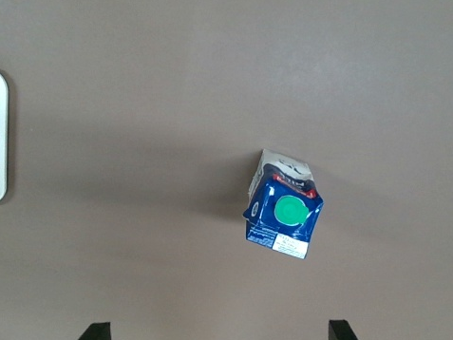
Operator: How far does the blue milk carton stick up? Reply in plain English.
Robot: It stands 20.4 cm high.
